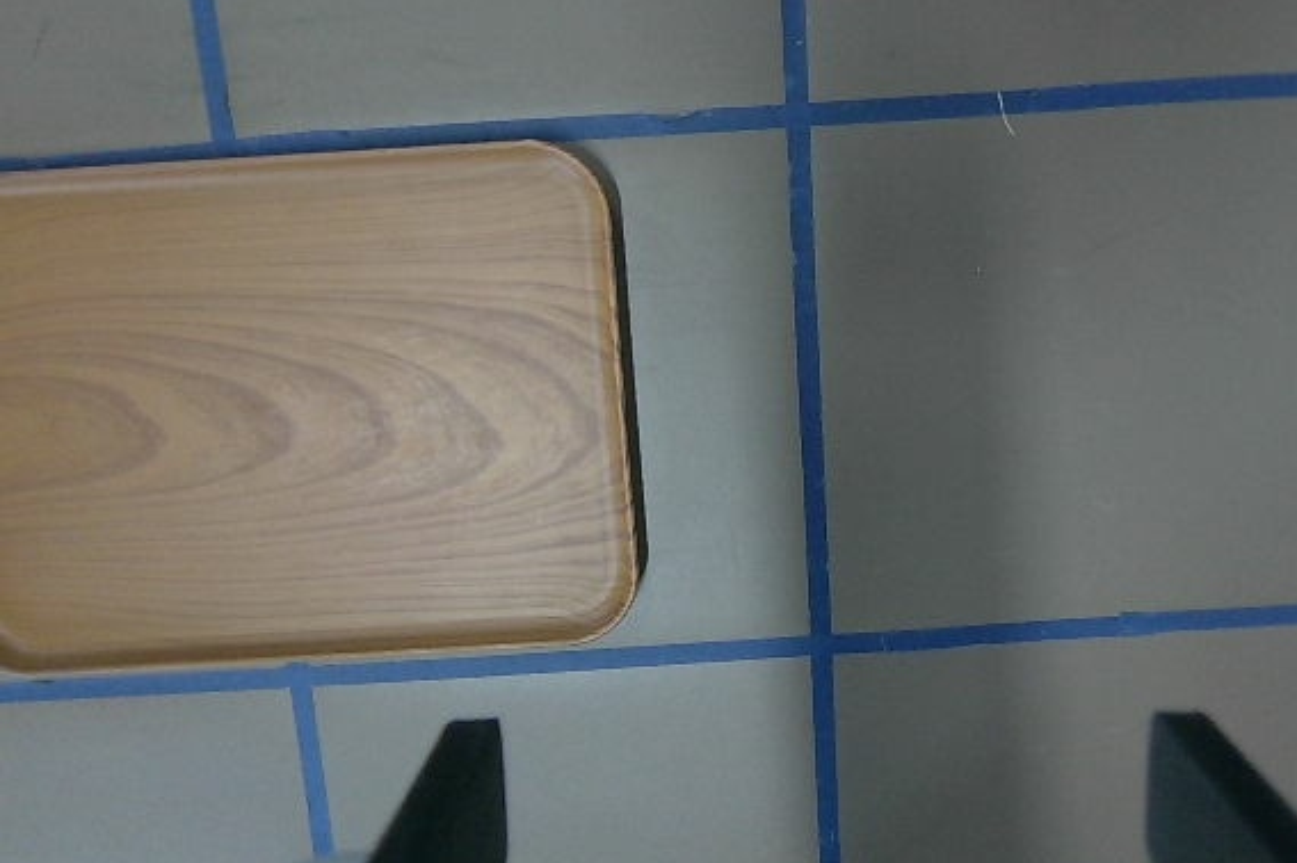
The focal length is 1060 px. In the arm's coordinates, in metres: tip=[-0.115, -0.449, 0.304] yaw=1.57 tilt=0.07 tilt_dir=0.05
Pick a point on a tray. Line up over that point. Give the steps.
Tray: at (316, 416)
Where the gripper would land: (763, 372)
Offset right in the picture ≈ -0.196 m
Offset up in the picture ≈ -0.018 m
Picture right, in the arm's axes = (cos(yaw), sin(yaw)) = (cos(1.57), sin(1.57)) = (0.001, 1.000)
Picture up, in the arm's axes = (-sin(yaw), cos(yaw)) = (-1.000, 0.001)
Move = offset right × picture right + offset up × picture up = -0.196 × (0.001, 1.000) + (-0.018) × (-1.000, 0.001) = (0.018, -0.196) m
Target = tip + move = (-0.115, -0.449) + (0.018, -0.196) = (-0.097, -0.645) m
Distance to move = √(0.018² + (-0.196)²) = 0.197 m
Already lined up (within 0.02 m)? 0.197 ≥ 0.02, so no
